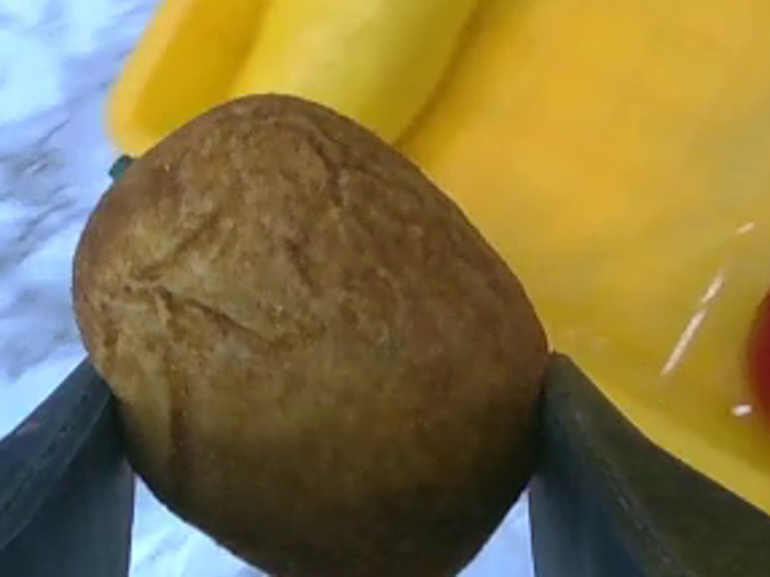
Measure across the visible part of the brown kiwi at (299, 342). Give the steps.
Real size ≈ 6.0 cm
Edge pixels: (106, 197), (513, 502)
Size in the image = √((513 − 106)² + (502 − 197)²) = 509 px
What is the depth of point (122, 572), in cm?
7.6
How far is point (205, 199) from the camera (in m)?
0.117
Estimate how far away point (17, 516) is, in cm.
8.2
